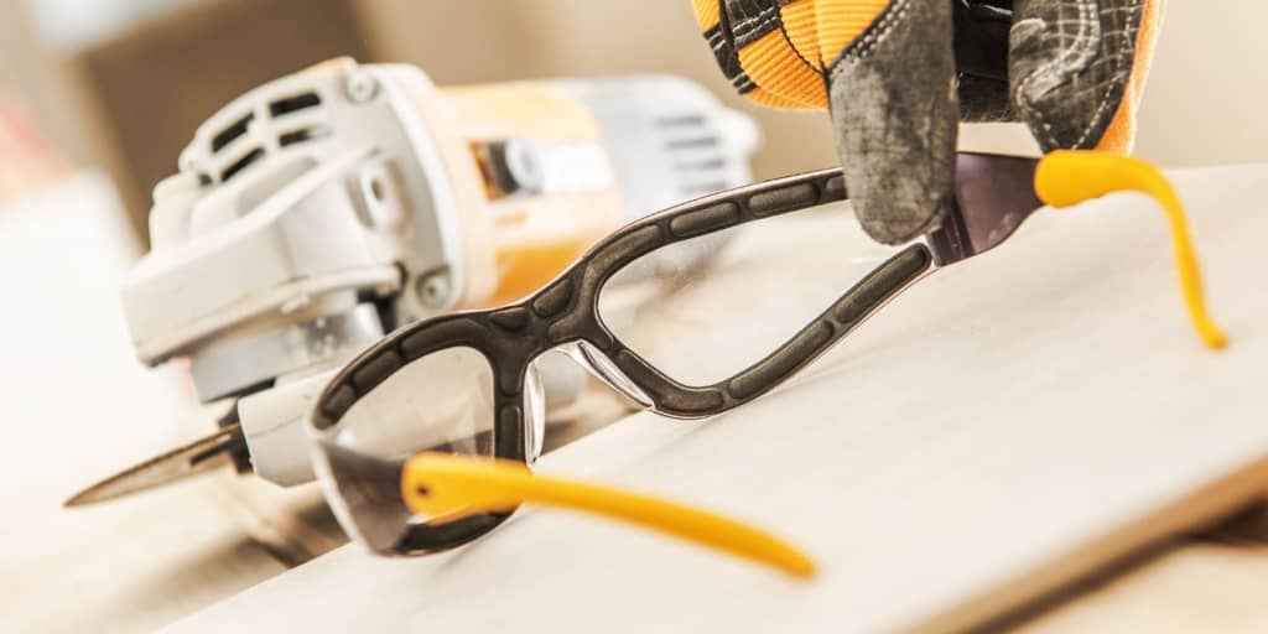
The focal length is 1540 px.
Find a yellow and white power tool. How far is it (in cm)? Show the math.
Pixel: (385, 227)
Opposite edges: (133, 338), (710, 95)
Apparent span = sqrt((710 - 133)**2 + (338 - 95)**2) = 626 px
Real span ~ 16.7 cm
Distance = focal length * real span / apparent span = 1540 * 16.7 / 626 = 41.1 cm
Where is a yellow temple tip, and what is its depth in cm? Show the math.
Pixel: (519, 483)
Opposite edges: (405, 472), (811, 564)
Apparent span = sqrt((811 - 405)**2 + (564 - 472)**2) = 416 px
Real span ~ 5.9 cm
Distance = focal length * real span / apparent span = 1540 * 5.9 / 416 = 21.8 cm
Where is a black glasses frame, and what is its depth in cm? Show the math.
Pixel: (620, 362)
Opposite edges: (321, 447), (1032, 178)
Apparent span = sqrt((1032 - 321)**2 + (447 - 178)**2) = 760 px
Real span ~ 14.3 cm
Distance = focal length * real span / apparent span = 1540 * 14.3 / 760 = 29.0 cm
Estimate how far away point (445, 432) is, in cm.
29.5
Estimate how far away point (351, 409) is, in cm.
27.0
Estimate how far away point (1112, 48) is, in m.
0.26
